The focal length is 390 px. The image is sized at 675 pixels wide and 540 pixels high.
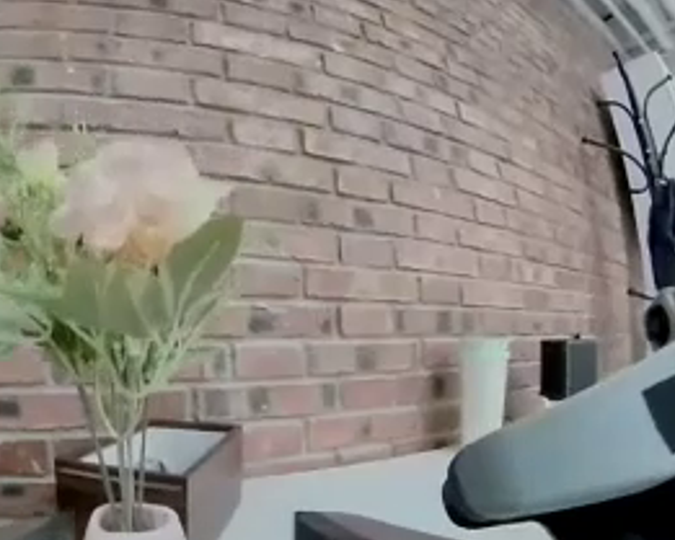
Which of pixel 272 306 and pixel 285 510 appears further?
pixel 272 306

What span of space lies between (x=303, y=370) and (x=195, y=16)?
625mm

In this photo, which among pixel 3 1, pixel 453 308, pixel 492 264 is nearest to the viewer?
pixel 3 1

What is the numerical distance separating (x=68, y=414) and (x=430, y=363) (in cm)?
63.7

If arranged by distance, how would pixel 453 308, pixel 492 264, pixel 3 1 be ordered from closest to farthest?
pixel 3 1, pixel 453 308, pixel 492 264

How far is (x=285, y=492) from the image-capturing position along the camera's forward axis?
478mm

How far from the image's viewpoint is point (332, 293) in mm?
655

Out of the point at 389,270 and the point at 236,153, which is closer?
the point at 236,153

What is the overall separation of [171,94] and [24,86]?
0.22 metres

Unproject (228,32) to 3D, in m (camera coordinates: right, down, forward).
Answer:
(-0.160, -0.424, 0.638)

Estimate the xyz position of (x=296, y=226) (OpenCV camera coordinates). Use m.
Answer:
(-0.064, -0.071, 0.637)

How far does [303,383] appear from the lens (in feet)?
1.96

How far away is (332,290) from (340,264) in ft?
0.16

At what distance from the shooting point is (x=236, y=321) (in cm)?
54.7

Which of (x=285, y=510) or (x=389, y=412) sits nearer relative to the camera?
(x=285, y=510)

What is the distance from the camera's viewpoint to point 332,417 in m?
0.62

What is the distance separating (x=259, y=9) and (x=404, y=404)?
2.539ft

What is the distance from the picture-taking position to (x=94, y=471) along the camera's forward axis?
0.798ft

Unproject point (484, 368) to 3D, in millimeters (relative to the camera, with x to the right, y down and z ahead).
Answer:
(264, 163, 707)

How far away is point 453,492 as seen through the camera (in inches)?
4.76

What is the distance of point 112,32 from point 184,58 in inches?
4.85

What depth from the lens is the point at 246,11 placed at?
67.2 cm

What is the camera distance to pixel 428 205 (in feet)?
2.73
